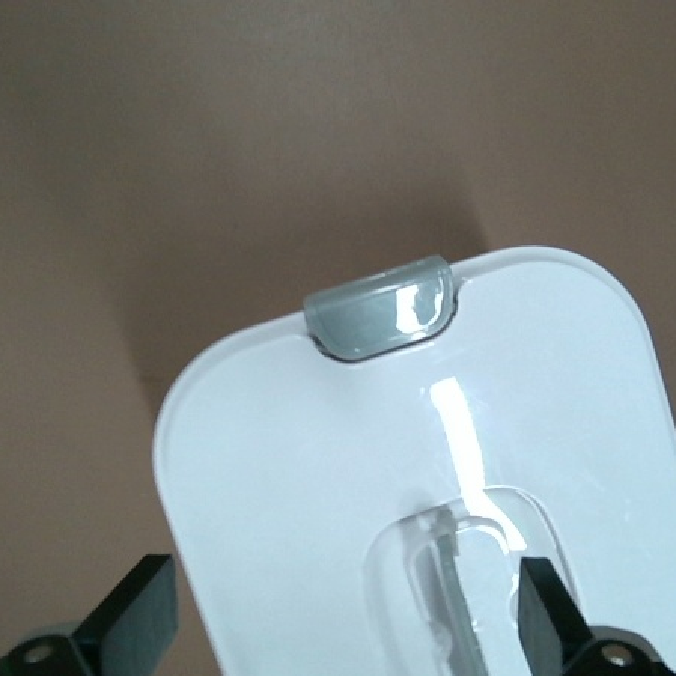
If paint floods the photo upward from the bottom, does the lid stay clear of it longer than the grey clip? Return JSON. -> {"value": "no"}
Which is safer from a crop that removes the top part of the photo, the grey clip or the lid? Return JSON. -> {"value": "the lid"}
